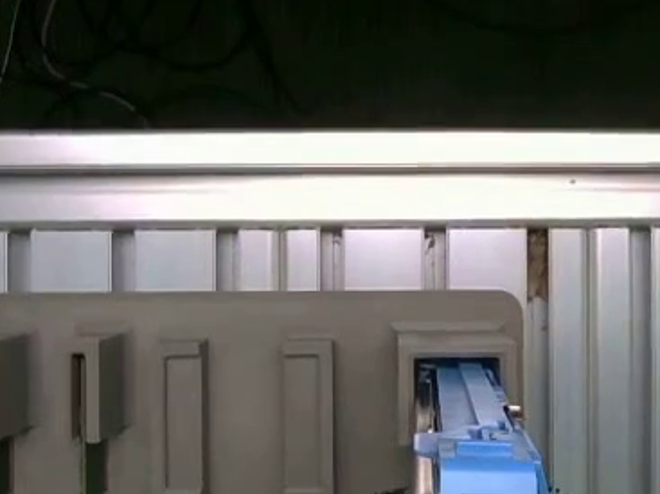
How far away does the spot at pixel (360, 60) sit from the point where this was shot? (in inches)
About 43.4 in from the camera.

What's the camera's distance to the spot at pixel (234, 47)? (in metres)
It's 1.122 m away.

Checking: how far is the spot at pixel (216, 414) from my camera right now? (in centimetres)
Estimated at 27.0 cm.

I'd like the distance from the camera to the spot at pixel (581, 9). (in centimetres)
The spot at pixel (581, 9) sits about 107.2 cm away.

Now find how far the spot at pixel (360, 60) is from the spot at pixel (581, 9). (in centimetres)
Close to 35.6 cm.

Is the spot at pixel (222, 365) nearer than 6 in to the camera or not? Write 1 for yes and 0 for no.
0

